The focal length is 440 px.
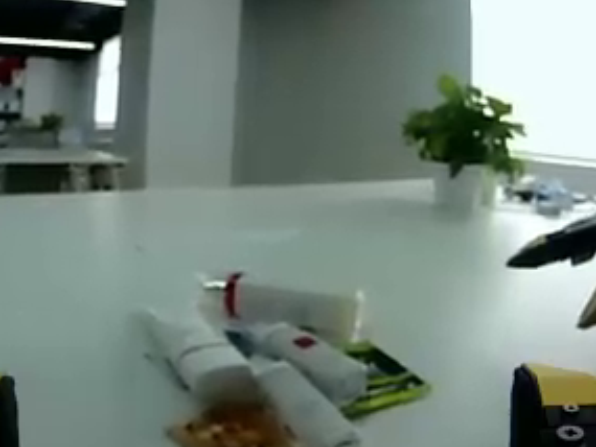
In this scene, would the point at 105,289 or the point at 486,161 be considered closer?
the point at 105,289

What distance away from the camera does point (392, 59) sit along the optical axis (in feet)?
9.612

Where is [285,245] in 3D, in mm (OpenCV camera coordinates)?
(-20, 36, 715)

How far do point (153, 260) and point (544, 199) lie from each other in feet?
3.920

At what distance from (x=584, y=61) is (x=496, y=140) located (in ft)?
4.968

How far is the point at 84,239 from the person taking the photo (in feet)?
2.079

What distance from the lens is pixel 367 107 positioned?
314.4 centimetres

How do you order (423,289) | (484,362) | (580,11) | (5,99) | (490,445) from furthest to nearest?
(5,99)
(580,11)
(423,289)
(484,362)
(490,445)

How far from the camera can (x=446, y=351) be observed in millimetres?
377

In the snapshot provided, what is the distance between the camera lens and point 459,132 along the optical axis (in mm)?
1139

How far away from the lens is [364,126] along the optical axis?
318.6 cm

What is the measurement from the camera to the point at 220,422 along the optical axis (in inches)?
9.99

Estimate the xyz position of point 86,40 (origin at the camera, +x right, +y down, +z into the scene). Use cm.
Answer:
(-253.3, -217.3, 456.9)

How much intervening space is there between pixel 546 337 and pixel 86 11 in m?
5.445

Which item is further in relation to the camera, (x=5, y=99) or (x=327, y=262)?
(x=5, y=99)

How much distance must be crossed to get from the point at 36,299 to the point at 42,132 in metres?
3.740

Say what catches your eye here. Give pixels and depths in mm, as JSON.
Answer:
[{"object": "skincare products", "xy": [268, 370], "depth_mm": 277}, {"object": "potted plant", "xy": [467, 140], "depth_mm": 1133}, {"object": "white table", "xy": [90, 255], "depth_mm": 562}]

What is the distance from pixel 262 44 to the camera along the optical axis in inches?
154.35
